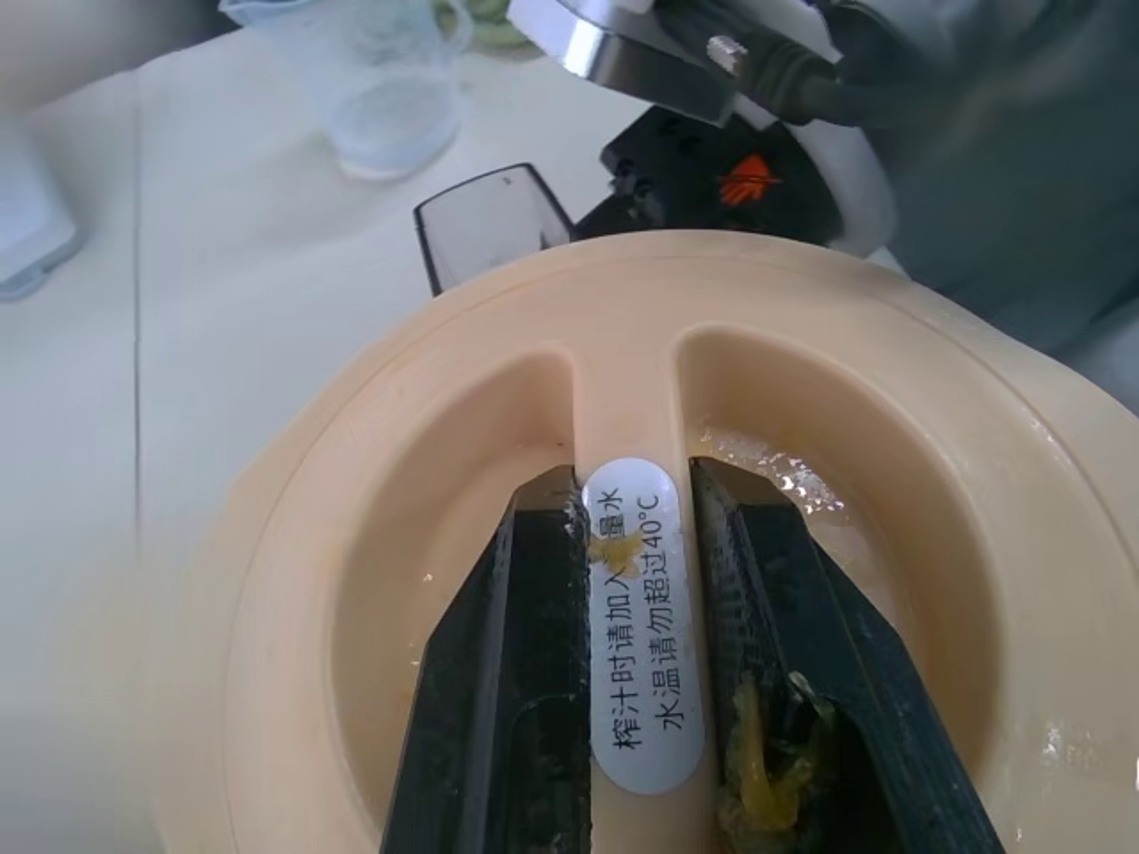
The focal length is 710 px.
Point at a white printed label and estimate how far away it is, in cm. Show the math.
Location: (639, 623)
Opposite edges: (638, 459), (650, 793)
Size in pixels = √((650 - 638)² + (793 - 459)²) = 334 px
Real size ≈ 4.1 cm
Depth = focal length · real size / size in pixels = 710 · 4.1 / 334 = 8.7 cm
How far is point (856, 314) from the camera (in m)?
0.11
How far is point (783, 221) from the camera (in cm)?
15.4
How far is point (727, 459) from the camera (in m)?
0.12
